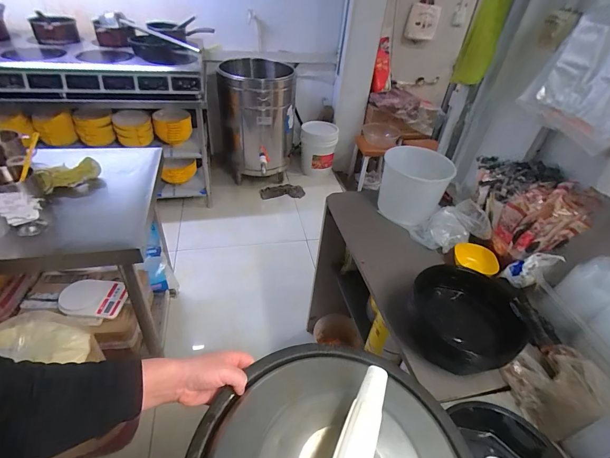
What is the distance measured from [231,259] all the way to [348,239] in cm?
99.4

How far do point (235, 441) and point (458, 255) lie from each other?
0.732 m

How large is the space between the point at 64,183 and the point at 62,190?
0.027m

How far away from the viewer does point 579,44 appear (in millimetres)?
775

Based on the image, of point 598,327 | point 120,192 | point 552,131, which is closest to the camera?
point 598,327

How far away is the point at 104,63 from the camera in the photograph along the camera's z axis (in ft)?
5.130

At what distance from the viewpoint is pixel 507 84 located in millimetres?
1053

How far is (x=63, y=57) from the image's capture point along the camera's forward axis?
1.684 m

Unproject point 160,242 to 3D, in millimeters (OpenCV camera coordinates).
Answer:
(-623, 58, 1409)

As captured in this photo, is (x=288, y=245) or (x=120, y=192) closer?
(x=120, y=192)

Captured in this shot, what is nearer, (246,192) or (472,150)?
(472,150)

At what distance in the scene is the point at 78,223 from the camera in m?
0.975

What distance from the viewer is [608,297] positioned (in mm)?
699

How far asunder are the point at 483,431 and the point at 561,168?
0.746 metres

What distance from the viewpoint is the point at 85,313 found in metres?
1.147

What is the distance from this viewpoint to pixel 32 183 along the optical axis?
0.942m

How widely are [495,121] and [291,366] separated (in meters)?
1.054

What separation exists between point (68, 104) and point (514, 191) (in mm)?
1989

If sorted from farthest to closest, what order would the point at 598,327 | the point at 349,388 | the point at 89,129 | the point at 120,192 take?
the point at 89,129
the point at 120,192
the point at 598,327
the point at 349,388

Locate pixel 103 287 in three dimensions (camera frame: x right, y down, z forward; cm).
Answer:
(-75.4, 22.0, 122.7)

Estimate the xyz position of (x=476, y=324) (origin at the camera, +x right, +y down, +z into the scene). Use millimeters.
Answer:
(365, 203, 699)

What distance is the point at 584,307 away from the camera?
2.369 feet

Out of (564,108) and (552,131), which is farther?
(552,131)
